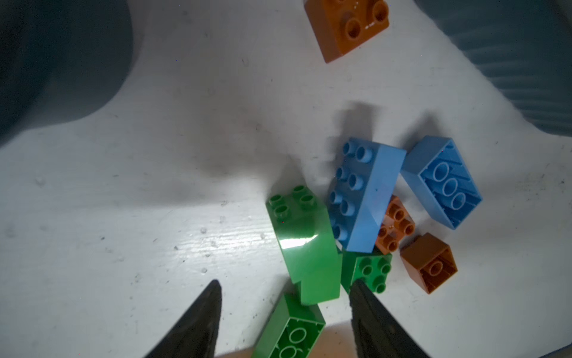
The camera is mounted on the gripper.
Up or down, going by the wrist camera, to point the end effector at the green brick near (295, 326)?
down

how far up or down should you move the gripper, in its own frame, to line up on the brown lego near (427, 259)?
3.9 centimetres down

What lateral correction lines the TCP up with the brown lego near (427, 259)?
11.4 centimetres to the right

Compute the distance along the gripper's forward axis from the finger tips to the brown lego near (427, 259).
5.1 centimetres

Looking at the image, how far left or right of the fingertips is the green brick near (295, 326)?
0.8 centimetres to the right

